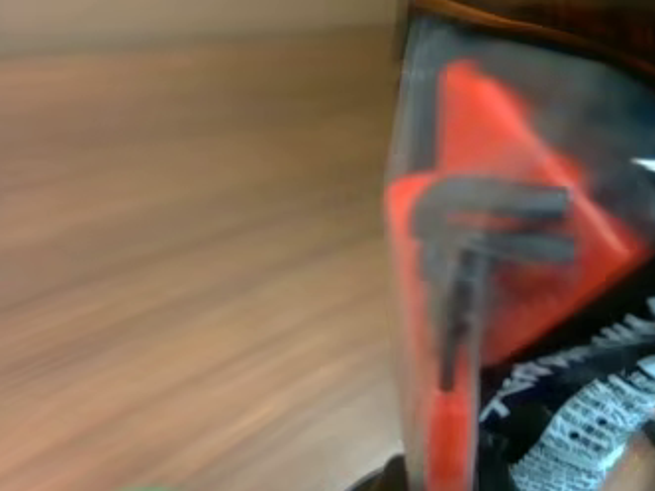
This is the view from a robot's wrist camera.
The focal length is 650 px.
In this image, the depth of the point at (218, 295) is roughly 0.53 m.
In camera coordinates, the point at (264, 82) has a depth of 0.72 m.
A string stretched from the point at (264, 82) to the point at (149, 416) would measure 0.40 m.
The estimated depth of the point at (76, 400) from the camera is 0.44 m.
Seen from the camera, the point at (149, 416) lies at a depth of 0.45 m.
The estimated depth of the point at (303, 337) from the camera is 0.53 m.
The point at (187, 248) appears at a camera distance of 0.55 m.
